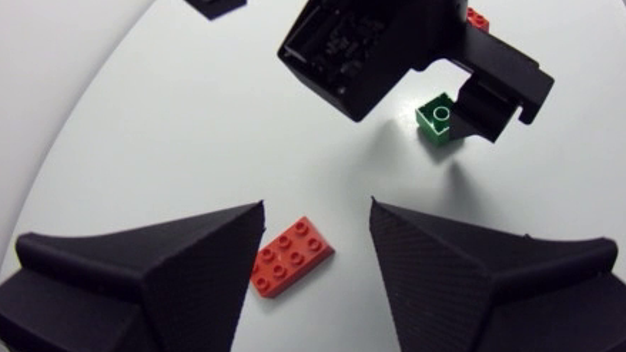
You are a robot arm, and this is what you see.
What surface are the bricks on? They are on a smooth white surface with a curved edge.
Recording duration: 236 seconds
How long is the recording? The recording is 236 seconds long.
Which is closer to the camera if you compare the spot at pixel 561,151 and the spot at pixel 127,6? the spot at pixel 561,151
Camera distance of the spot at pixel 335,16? 11.4 centimeters
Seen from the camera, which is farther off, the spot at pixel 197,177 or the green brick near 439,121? the spot at pixel 197,177
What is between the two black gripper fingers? A red studded brick lies between the gripper fingers.
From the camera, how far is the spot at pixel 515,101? 13.3 centimeters
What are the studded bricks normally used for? Building toy models
